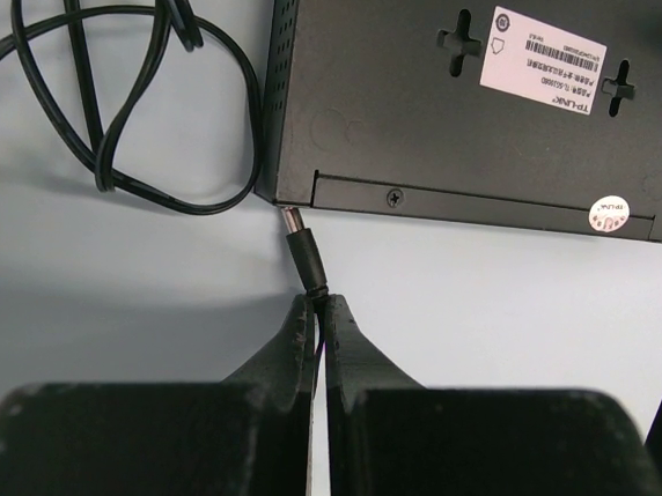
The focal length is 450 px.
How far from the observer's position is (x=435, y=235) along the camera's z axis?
0.164 meters

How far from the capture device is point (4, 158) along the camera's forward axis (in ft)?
0.366

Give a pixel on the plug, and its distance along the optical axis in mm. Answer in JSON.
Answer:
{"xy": [302, 253], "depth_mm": 135}

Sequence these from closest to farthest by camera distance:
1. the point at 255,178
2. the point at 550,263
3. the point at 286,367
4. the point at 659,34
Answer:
the point at 286,367, the point at 255,178, the point at 659,34, the point at 550,263

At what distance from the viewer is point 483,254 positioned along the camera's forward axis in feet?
0.570

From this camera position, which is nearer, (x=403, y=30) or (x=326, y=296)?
(x=403, y=30)

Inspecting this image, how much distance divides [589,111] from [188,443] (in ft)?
0.529

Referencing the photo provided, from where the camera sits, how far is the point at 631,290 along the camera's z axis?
0.693 ft

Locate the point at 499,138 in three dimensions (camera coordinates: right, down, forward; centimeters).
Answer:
(5.1, -3.3, 13.7)

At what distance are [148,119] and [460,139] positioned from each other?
0.087 metres

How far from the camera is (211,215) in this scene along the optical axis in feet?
0.438

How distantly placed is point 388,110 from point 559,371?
0.505ft

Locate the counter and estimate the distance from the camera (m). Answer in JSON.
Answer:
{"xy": [127, 308], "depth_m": 0.130}

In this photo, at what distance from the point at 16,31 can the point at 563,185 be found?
0.160m

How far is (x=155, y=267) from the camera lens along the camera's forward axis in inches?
5.15

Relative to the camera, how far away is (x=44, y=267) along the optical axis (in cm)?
12.0

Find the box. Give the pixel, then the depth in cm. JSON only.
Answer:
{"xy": [439, 124], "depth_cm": 12.8}

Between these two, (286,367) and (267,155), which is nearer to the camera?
(286,367)

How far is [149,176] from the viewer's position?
12.5 centimetres

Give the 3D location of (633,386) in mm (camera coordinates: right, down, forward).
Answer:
(154, 71, 229)
